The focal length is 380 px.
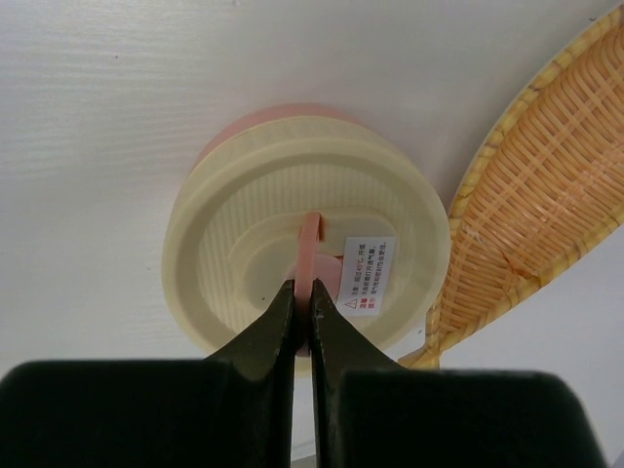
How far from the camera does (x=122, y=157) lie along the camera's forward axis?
0.179 m

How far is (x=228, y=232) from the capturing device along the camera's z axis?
0.140 metres

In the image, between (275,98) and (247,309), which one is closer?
(247,309)

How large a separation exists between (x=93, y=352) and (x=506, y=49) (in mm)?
284

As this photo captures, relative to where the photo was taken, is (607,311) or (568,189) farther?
(607,311)

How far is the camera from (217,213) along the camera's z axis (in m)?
0.136

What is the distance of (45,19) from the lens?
0.148 metres

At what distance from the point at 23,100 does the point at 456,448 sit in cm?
20.2

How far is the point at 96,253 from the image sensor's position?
0.201m

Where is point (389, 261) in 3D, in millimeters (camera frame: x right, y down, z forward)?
(31, 10, 151)

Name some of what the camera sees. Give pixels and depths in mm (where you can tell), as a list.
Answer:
- pink lunch box (255, 125)
- round cream lid (234, 263): 145 mm

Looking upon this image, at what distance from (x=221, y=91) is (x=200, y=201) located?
69 mm

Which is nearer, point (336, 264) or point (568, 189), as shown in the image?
point (336, 264)

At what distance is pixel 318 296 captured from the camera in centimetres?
12.6

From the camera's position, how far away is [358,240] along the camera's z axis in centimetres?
14.4

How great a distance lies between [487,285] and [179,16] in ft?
0.696

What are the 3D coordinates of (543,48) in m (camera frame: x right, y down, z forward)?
(0.114, -0.093, 0.185)

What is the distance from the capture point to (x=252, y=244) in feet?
0.465
